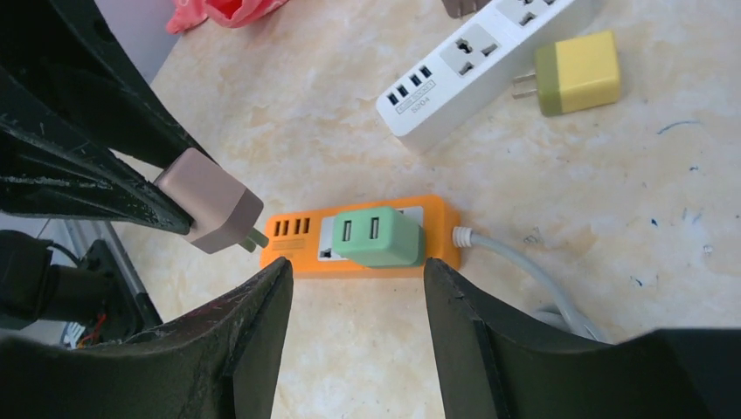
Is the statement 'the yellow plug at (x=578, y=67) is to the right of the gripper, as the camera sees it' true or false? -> True
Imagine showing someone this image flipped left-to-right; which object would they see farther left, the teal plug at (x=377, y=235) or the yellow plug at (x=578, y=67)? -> The yellow plug
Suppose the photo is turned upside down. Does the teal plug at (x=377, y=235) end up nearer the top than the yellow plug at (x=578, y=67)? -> Yes
